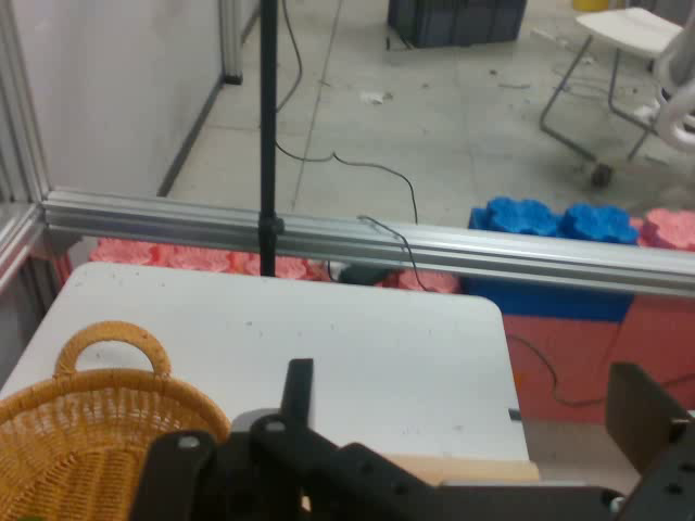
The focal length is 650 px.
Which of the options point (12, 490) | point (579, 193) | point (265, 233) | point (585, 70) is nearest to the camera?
point (12, 490)

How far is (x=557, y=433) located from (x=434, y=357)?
3.222ft

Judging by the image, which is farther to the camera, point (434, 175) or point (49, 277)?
point (434, 175)

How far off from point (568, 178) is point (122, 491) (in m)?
2.695

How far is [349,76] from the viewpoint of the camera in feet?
11.996

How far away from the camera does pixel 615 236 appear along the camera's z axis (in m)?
1.394

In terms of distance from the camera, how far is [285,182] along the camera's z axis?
9.116 ft

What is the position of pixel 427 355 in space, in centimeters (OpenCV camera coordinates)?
(9.5, 11.5, 78.9)

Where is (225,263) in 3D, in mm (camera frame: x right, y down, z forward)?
(-225, 6, 1200)

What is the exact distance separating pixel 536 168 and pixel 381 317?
2365mm

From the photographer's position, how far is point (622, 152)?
3159mm

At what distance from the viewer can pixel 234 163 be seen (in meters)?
2.808

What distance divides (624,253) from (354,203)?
1.727 metres

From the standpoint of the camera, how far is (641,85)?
3.729m

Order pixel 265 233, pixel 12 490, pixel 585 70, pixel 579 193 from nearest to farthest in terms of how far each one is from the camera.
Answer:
pixel 12 490 → pixel 265 233 → pixel 579 193 → pixel 585 70

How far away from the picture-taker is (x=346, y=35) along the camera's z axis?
410.5 centimetres

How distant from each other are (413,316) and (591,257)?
1.127 feet

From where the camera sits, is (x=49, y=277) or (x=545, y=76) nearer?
(x=49, y=277)

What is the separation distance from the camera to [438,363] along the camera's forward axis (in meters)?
0.782

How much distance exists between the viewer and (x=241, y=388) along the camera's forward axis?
732 mm

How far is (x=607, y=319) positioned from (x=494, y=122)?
7.058 ft

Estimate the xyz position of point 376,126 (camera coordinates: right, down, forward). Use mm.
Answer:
(138, -656, 3227)

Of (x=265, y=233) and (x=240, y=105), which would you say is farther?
(x=240, y=105)
